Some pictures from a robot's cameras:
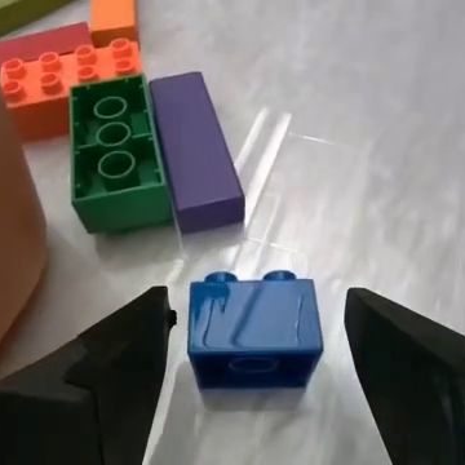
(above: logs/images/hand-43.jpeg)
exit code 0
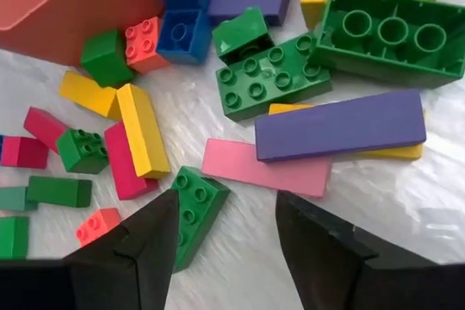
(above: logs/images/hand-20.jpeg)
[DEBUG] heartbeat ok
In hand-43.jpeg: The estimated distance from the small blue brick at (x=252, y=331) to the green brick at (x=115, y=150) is 9 cm.
